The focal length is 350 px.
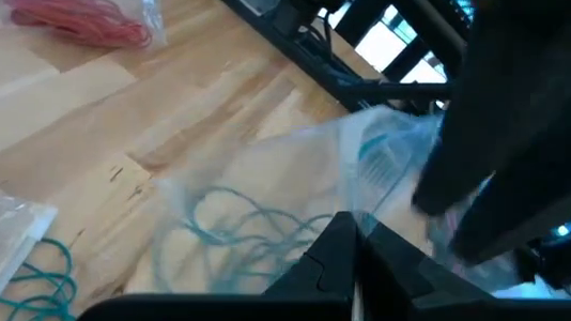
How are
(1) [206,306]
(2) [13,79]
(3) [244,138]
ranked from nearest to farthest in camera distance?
(1) [206,306] < (2) [13,79] < (3) [244,138]

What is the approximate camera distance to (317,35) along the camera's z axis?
56.8 cm

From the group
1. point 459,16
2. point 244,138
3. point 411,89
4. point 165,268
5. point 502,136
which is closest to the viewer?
point 502,136

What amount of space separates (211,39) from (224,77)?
0.068 metres

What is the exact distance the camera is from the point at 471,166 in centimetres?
9.7

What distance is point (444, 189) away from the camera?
0.101 meters

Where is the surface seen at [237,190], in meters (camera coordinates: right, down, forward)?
(-0.040, 0.026, 0.299)

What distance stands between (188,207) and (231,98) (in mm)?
183

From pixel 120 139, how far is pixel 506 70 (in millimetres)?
312

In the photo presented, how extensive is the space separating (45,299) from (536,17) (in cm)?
29.5

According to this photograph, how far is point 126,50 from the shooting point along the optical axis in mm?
385

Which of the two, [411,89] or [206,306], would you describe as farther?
[411,89]

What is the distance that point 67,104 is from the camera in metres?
0.318

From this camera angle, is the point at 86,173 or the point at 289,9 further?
the point at 289,9

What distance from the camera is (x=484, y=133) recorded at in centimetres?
9.6

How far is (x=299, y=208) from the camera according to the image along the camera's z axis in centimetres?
30.5

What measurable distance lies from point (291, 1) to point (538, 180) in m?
0.453

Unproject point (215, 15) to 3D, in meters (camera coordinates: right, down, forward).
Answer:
(-0.098, -0.205, 0.502)

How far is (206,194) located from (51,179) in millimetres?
116

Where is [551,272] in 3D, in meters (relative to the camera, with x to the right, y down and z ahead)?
(0.444, 0.187, 0.537)

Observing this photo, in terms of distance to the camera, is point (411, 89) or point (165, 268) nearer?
point (165, 268)

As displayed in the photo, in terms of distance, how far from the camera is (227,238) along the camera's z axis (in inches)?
10.74

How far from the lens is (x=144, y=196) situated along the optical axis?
0.305 metres
